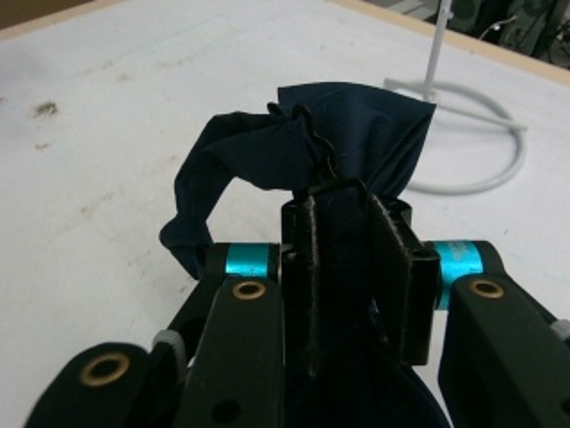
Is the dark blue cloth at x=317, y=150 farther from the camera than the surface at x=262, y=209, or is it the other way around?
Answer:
The surface at x=262, y=209.
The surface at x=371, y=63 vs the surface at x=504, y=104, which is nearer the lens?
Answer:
The surface at x=504, y=104.
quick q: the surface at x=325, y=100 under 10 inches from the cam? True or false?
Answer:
True.
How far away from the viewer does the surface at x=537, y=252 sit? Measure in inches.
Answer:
Roughly 8.6 inches.
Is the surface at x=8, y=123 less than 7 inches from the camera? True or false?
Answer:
False.
